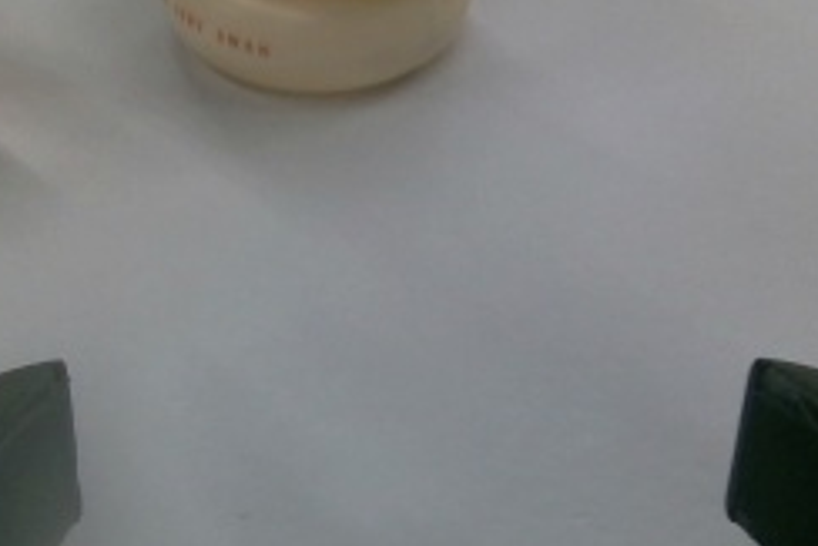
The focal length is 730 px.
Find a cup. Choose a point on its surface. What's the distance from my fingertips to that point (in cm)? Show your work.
Where the fingertips would meet: pixel (394, 396), depth: about 11.2 cm
Cup: pixel (316, 18), depth: about 20.3 cm
Ahead = object depth - fingertip depth = 20.3 - 11.2 = 9.1 cm
Right of the fingertips: about -1.4 cm
Down from the fingertips: about -9.9 cm
Distance = sqrt(ahead^2 + right^2 + down^2) = sqrt(9.1^2 + (-1.4)^2 + (-9.9)^2) = 13.5 cm
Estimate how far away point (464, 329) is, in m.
0.173
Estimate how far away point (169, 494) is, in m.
0.148
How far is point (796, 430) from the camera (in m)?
0.082
